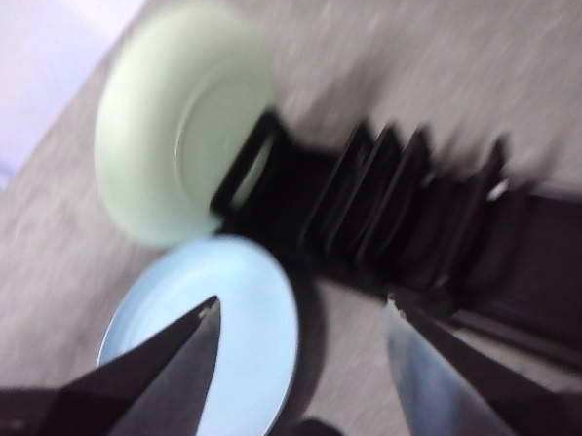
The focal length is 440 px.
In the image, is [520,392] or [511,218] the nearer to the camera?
[520,392]

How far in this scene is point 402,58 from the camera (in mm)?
435

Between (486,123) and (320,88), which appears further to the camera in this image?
(320,88)

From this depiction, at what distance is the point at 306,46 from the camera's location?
20.39 inches

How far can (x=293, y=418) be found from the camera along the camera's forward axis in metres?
0.321

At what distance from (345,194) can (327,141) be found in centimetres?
14.7

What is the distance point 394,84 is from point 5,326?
1.771ft

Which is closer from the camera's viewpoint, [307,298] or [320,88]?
[307,298]

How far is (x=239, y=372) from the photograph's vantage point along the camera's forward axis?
1.172 feet

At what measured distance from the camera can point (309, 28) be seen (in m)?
0.532

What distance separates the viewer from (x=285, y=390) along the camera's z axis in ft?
1.037

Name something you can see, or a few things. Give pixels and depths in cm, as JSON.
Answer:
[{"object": "blue plate", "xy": [249, 338], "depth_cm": 36.7}, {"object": "rack", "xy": [422, 214], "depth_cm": 33.1}, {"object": "green plate", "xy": [170, 125], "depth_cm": 28.2}]

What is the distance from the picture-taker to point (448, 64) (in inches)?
15.80

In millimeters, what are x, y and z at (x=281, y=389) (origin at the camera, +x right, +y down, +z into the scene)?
(-7, 128, 327)

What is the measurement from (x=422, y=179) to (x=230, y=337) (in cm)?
20.6

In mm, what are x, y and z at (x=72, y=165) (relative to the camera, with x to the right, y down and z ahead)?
(-324, -78, 668)

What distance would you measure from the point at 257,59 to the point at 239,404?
0.267 m

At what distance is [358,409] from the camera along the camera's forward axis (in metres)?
0.301
